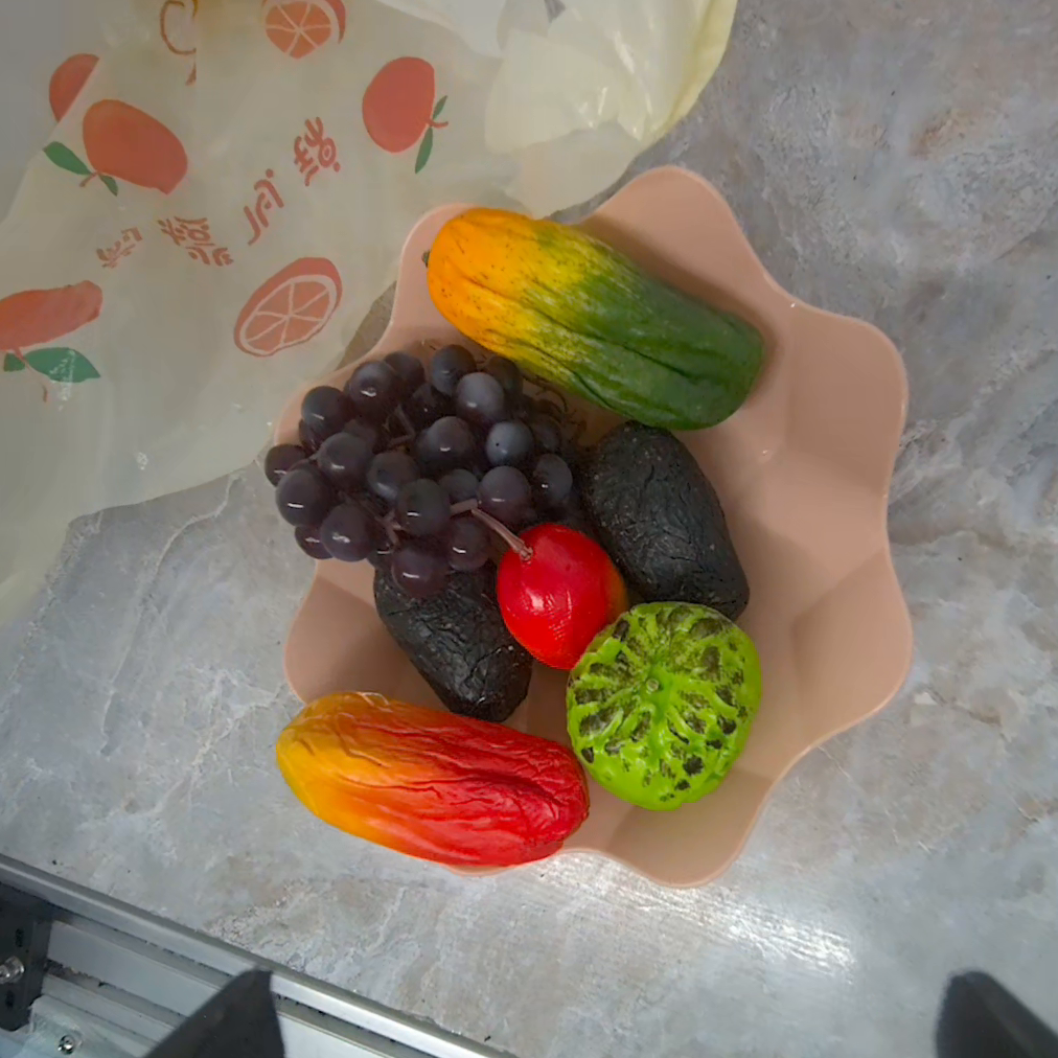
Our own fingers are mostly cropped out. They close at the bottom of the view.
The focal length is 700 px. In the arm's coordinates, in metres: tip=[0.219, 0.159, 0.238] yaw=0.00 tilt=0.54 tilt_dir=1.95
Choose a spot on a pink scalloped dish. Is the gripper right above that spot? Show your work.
Pink scalloped dish: pixel (845, 507)
Going straight down, the gripper lands at: (719, 784)
Error right in the image ~ 0.045 m
Error up in the image ~ 0.094 m
Image right, in the arm's axes = (cos(yaw), sin(yaw)) = (cos(0.00), sin(0.00)) = (1.000, 0.000)
Image up, in the arm's axes = (-sin(yaw), cos(yaw)) = (0.000, 1.000)
Move = error right * image right + error up * image up = 0.045 * (1.000, 0.000) + 0.094 * (0.000, 1.000) = (0.045, 0.094) m
Goal = tip + move = (0.219, 0.159) + (0.045, 0.094) = (0.264, 0.253) m
Length of the move = sqrt(0.045**2 + 0.094**2) = 0.104 m
Lined up (within 0.02 m)? 0.104 >= 0.02, so no
